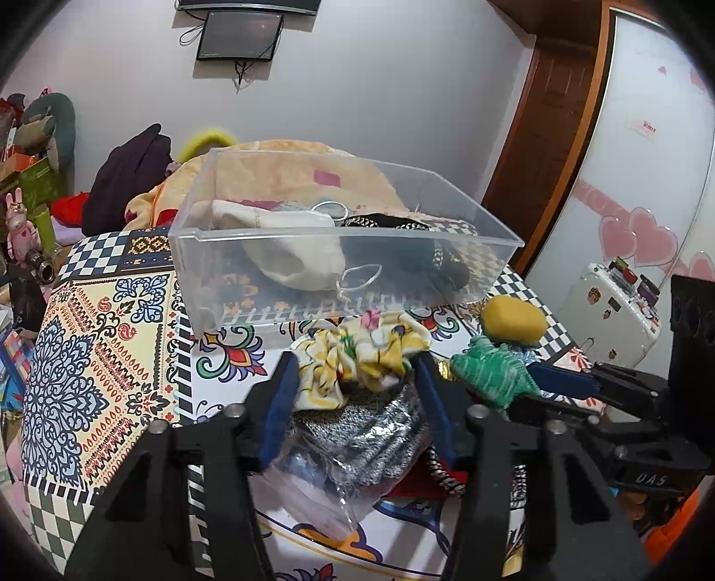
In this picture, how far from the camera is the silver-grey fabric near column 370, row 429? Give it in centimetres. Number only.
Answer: 10.1
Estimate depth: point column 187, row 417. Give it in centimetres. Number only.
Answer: 11.5
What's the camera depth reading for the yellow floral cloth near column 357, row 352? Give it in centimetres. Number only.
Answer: 11.2
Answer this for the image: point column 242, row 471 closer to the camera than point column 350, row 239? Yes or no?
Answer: yes
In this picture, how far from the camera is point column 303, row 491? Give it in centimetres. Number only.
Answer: 10.2
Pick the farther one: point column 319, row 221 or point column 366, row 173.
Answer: point column 366, row 173
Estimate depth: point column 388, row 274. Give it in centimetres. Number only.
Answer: 17.8
